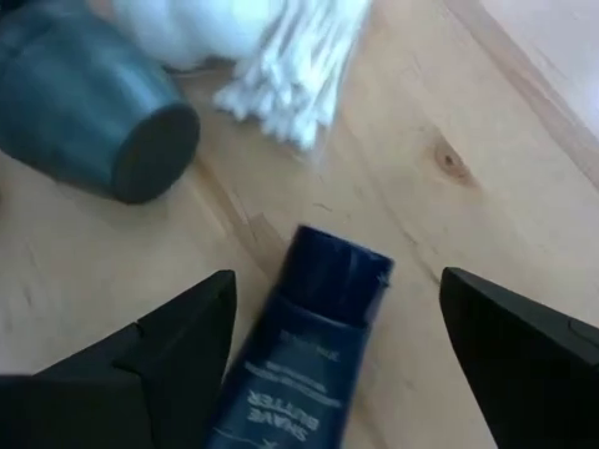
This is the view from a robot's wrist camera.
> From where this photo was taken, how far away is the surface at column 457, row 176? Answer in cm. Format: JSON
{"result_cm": 13.3}
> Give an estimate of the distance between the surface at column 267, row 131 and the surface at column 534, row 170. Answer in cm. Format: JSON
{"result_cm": 9.0}
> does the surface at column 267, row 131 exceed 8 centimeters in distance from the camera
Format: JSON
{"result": true}
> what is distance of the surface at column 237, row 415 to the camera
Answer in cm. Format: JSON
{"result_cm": 10.5}
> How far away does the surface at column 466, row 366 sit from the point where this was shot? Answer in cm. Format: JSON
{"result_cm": 9.3}
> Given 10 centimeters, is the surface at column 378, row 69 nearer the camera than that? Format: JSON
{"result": false}
